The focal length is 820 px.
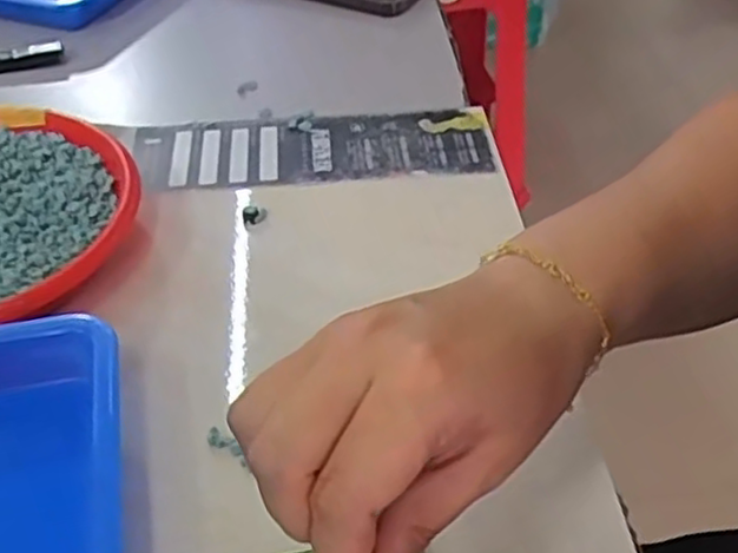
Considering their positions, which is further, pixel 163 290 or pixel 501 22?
pixel 501 22

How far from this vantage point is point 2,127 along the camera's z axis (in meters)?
0.455

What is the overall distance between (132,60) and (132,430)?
33.3 cm

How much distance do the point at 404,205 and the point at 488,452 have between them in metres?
0.231

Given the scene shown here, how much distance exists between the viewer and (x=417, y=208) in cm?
43.3

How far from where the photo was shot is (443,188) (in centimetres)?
44.7

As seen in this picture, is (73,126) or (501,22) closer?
(73,126)

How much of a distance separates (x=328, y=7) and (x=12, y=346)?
14.98 inches

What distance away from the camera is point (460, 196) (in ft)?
1.448

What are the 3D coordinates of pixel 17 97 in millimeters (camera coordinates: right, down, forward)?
(-230, -116, 540)

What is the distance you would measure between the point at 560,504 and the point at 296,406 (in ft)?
0.416

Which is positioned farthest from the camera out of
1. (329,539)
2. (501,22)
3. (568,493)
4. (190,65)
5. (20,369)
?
(501,22)

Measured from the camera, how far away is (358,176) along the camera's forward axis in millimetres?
456

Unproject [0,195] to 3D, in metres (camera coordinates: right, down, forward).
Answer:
(-0.191, -0.042, 0.424)

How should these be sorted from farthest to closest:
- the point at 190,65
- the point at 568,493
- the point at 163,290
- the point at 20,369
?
the point at 190,65
the point at 163,290
the point at 20,369
the point at 568,493

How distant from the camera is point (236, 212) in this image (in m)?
0.425

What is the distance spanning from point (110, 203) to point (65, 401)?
0.117m

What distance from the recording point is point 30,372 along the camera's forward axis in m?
0.330

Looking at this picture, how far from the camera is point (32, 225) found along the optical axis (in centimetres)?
39.8

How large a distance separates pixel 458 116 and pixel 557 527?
28.2 centimetres

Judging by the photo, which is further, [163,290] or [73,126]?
[73,126]

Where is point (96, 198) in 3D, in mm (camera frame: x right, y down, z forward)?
(-137, -39, 411)

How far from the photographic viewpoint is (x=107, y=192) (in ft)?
1.375
